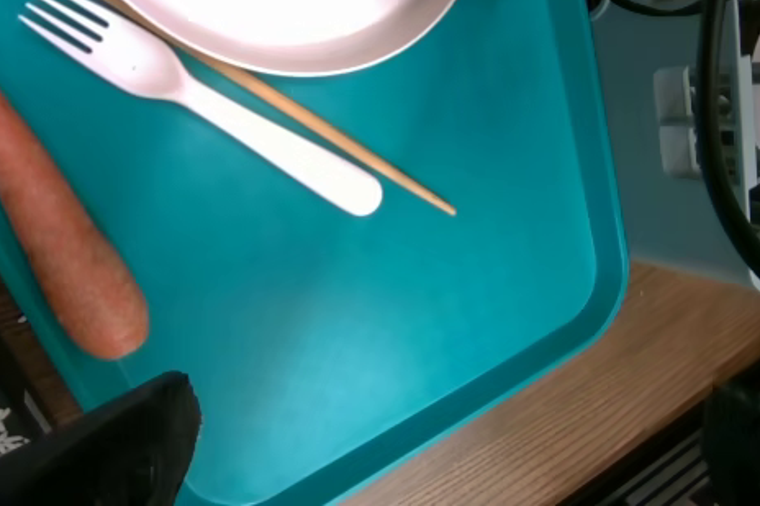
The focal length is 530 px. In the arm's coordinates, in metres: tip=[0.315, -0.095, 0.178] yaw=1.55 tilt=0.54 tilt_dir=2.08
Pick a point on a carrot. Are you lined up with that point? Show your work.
Carrot: pixel (92, 292)
Going straight down, the gripper lands at: (272, 215)
Error right in the picture ~ -0.074 m
Error up in the picture ~ -0.020 m
Picture right, in the arm's axes = (cos(yaw), sin(yaw)) = (cos(1.55), sin(1.55)) = (0.021, 1.000)
Picture up, in the arm's axes = (-sin(yaw), cos(yaw)) = (-1.000, 0.021)
Move = error right * picture right + error up * picture up = -0.074 * (0.021, 1.000) + (-0.020) * (-1.000, 0.021) = (0.018, -0.074) m
New position = tip + move = (0.315, -0.095) + (0.018, -0.074) = (0.333, -0.169) m
Length of the move = sqrt(0.018**2 + (-0.074)**2) = 0.076 m
Lined up (within 0.02 m)? 0.076 >= 0.02, so no
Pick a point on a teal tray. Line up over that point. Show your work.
Teal tray: pixel (354, 328)
Going straight down, the gripper lands at: (272, 215)
Error right in the picture ~ 0.039 m
Error up in the picture ~ -0.065 m
Picture right, in the arm's axes = (cos(yaw), sin(yaw)) = (cos(1.55), sin(1.55)) = (0.021, 1.000)
Picture up, in the arm's axes = (-sin(yaw), cos(yaw)) = (-1.000, 0.021)
Move = error right * picture right + error up * picture up = 0.039 * (0.021, 1.000) + (-0.065) * (-1.000, 0.021) = (0.066, 0.038) m
New position = tip + move = (0.315, -0.095) + (0.066, 0.038) = (0.381, -0.057) m
Length of the move = sqrt(0.066**2 + 0.038**2) = 0.076 m
Lined up before moving (within 0.02 m)? 0.076 >= 0.02, so no
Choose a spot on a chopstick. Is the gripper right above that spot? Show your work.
Chopstick: pixel (303, 115)
Going straight down, the gripper lands at: (272, 215)
Error right in the picture ~ 0.015 m
Error up in the picture ~ 0.047 m
Picture right, in the arm's axes = (cos(yaw), sin(yaw)) = (cos(1.55), sin(1.55)) = (0.021, 1.000)
Picture up, in the arm's axes = (-sin(yaw), cos(yaw)) = (-1.000, 0.021)
Move = error right * picture right + error up * picture up = 0.015 * (0.021, 1.000) + 0.047 * (-1.000, 0.021) = (-0.047, 0.016) m
New position = tip + move = (0.315, -0.095) + (-0.047, 0.016) = (0.268, -0.079) m
Length of the move = sqrt((-0.047)**2 + 0.016**2) = 0.050 m
Lined up (within 0.02 m)? 0.050 >= 0.02, so no
